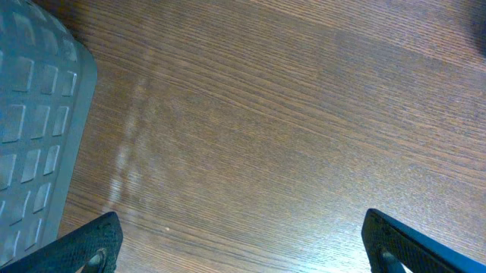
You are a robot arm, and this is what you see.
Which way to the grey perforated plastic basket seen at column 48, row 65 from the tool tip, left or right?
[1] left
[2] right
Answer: [1]
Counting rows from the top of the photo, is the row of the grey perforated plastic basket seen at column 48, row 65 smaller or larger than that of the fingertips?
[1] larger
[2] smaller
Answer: [2]
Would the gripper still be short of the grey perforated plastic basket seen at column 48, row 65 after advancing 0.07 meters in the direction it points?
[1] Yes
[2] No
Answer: [1]
